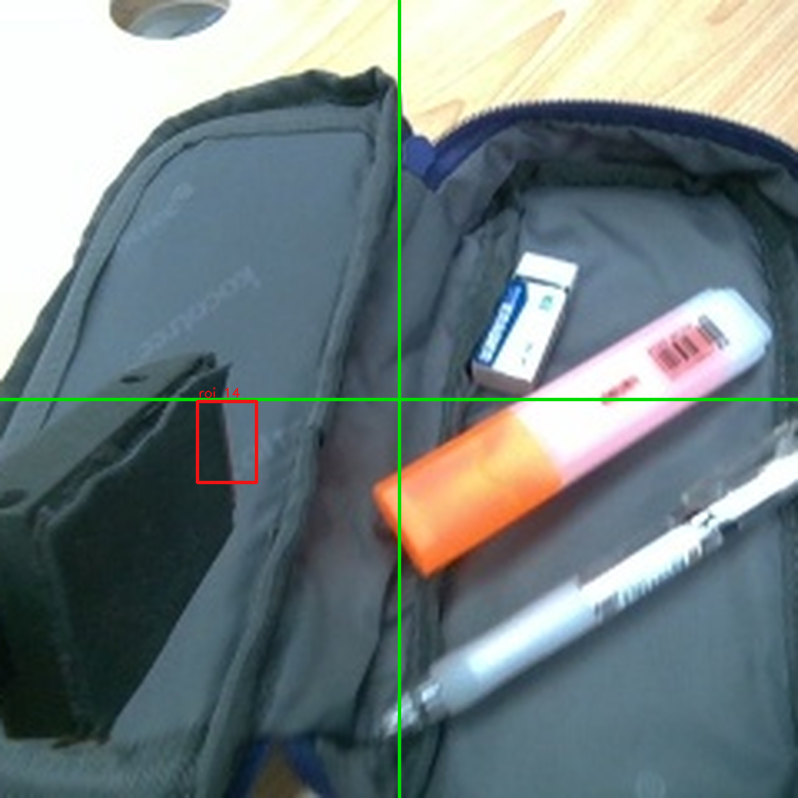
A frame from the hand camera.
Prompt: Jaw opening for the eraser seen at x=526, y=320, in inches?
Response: 0.7 inches

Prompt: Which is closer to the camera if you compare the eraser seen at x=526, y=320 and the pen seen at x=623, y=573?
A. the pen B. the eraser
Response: A. the pen

